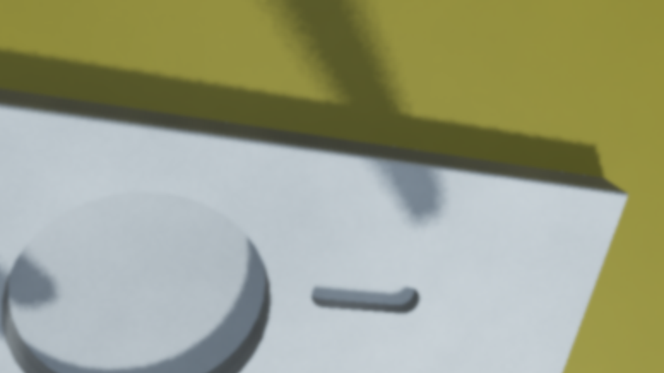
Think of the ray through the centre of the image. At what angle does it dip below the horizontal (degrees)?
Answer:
63
